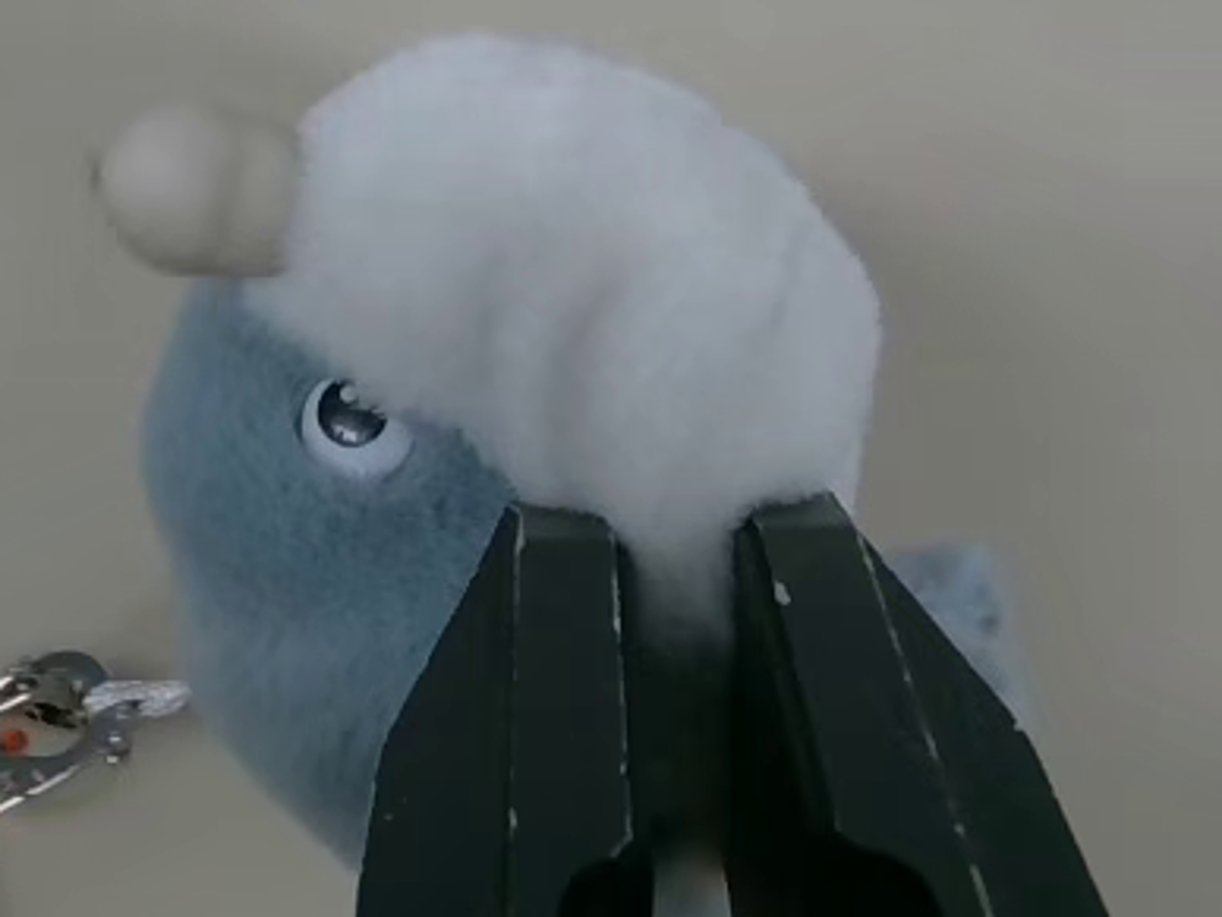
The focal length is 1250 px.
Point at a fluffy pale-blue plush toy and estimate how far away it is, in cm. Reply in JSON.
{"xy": [508, 275], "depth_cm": 8.7}
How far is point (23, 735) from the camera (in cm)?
15.9
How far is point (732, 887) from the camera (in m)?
0.084
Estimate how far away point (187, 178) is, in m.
0.090
